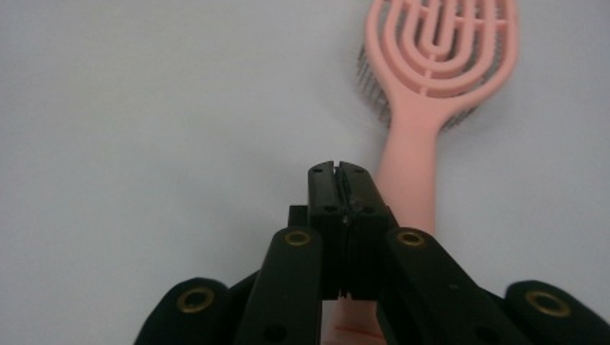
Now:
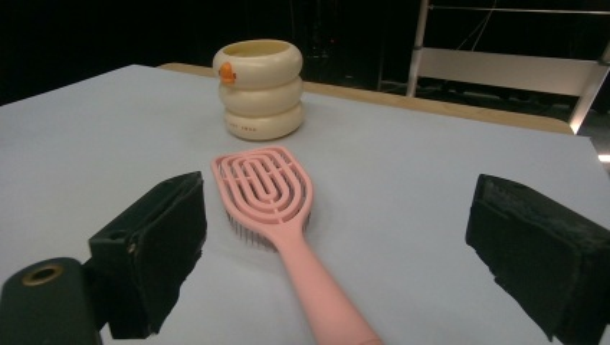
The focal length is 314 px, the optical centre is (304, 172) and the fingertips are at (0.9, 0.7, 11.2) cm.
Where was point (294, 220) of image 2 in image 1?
[443, 103]
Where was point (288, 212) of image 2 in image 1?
[444, 86]
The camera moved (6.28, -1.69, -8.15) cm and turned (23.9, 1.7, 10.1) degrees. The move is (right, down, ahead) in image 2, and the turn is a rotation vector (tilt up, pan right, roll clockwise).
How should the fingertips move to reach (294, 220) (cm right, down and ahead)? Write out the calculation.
Match in image 1: (443, 103)
Lens distortion: small
Corrected for the turn = (443, 103) rotated by (-23.9, -1.7, -10.1) degrees = (427, 213)
Parallax in x = 427 − 294 = 133 px
Pixels from centre = 427 − 304 = 123 px
Depth = (focal length × move right − pixels from centre × move ahead) / parallax = (314 × 6.28 − 123 × (-8.15)) / 133 = (1971.92 − (-1002.45)) / 133 = 2974.37 / 133 = 22.4 cm
Right of the camera = (x − centre x) × depth / focal length = (294 − 304) × 22.4 / 314 = -0.7 cm
Down from the camera = (y − centre y) × depth / focal length = (220 − 172) × 22.4 / 314 = 3.4 cm
Offset = (right, down, depth) − fingertips = (-0.7, 3.4, 22.4) − (0.9, 0.7, 11.2) = (-1.6, 2.7, 11.2) cm
Between the fingers? no
